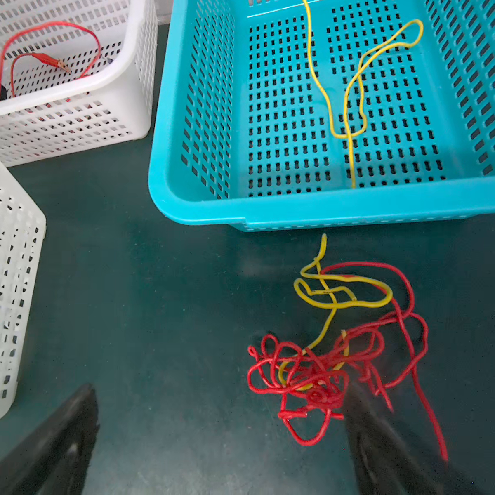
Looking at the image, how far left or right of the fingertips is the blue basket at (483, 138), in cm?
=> 20.6 cm to the right or so.
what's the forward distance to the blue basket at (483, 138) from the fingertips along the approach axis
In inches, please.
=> About 6.3 in, forward only.
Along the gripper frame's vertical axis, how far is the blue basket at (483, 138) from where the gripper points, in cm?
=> The gripper should go 5.6 cm up.
